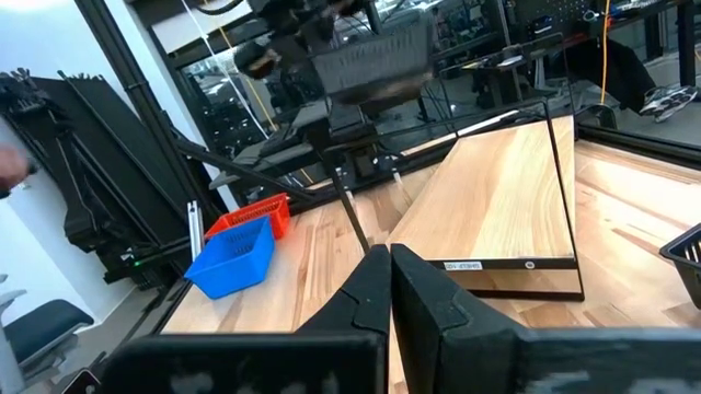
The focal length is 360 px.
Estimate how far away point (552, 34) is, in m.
2.23
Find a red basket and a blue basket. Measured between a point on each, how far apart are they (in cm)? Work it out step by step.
Red basket: pixel (271, 207), depth ~ 72.1 cm
Blue basket: pixel (232, 262), depth ~ 52.1 cm
Difference across the image ~ 7.5 cm
Depth difference = 72.1 - 52.1 = 20.0 cm
Straight-line distance = sqrt(difference across the image**2 + depth difference**2) = sqrt(7.5**2 + 20.0**2) = 21.4 cm
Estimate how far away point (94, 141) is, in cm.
252.7
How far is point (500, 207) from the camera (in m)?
0.41
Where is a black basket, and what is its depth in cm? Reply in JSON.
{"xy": [680, 251], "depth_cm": 23.4}
